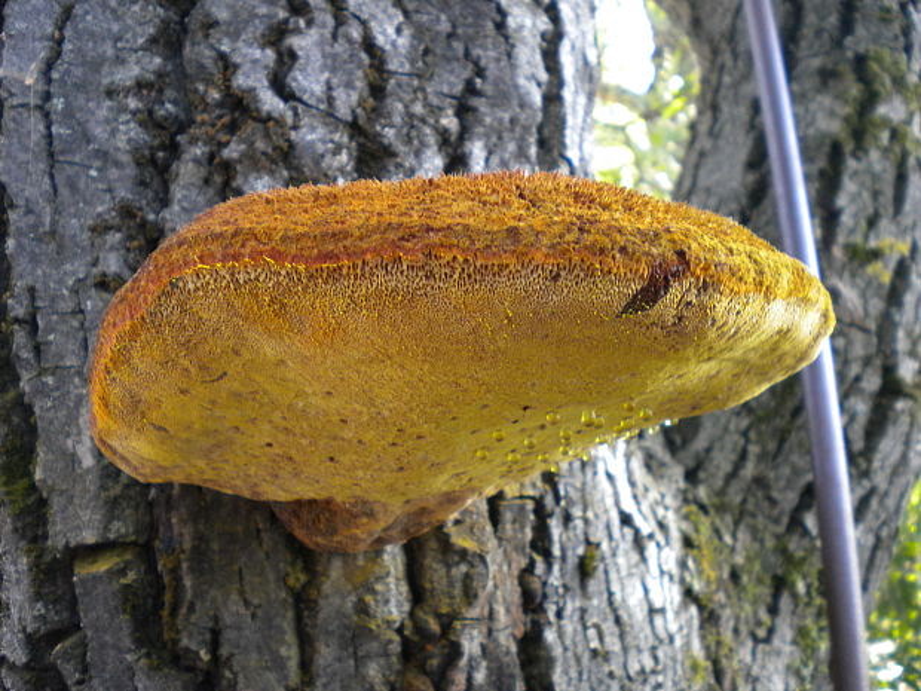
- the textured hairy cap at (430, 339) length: 19.5 centimetres
